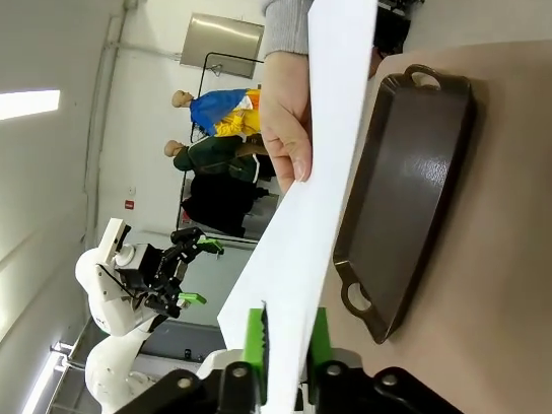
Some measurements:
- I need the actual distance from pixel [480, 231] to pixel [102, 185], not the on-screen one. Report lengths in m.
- ~4.41 m
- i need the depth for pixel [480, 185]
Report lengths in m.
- ~0.38 m
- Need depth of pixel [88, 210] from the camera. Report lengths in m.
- ~3.96 m
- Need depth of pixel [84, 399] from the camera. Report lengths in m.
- ~2.96 m
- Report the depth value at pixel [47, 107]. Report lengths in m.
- ~2.54 m
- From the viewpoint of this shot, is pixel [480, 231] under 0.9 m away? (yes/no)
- yes
